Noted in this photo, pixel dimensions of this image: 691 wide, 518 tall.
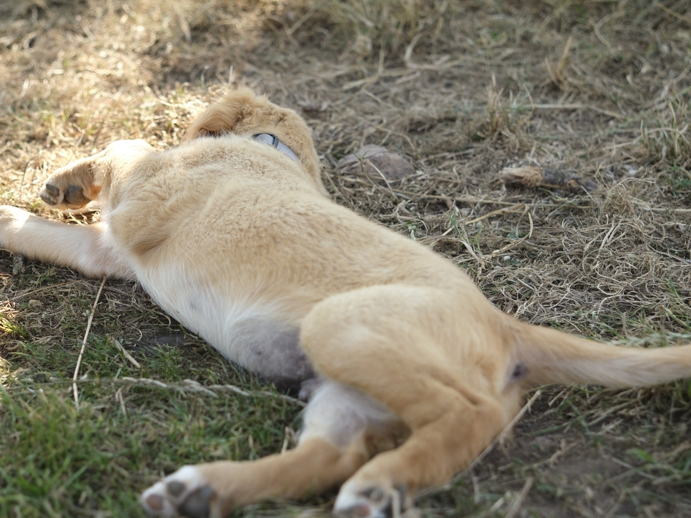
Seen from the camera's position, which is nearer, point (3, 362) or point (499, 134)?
point (3, 362)

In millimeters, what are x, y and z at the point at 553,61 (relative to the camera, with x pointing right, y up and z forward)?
(1451, 1386, 5250)

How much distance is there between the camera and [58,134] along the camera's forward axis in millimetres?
4330

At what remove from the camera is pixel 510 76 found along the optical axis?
5172 mm

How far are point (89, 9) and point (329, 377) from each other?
14.8 feet

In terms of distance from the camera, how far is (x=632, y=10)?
5715 millimetres

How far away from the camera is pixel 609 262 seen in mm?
3678

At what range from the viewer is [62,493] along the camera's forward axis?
2165mm

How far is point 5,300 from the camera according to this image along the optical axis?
317 cm

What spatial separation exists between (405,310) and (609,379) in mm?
817

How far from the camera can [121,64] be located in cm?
508

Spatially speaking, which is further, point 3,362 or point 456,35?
point 456,35

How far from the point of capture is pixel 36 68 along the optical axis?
505 centimetres

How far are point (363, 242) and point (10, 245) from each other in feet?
5.96

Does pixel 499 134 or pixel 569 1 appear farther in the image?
pixel 569 1

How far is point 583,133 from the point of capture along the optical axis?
471cm

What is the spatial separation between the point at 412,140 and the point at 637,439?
8.14 ft

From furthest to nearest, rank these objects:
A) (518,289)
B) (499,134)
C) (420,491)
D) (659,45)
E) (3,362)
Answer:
(659,45)
(499,134)
(518,289)
(3,362)
(420,491)

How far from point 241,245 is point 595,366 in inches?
54.4

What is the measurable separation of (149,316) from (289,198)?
2.81ft

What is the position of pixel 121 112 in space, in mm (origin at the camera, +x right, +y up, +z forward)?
(-1445, 945, 4601)

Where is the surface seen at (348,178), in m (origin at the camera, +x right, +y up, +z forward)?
(0.01, 0.47, 4.28)

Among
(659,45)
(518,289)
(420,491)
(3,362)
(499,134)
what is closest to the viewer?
(420,491)
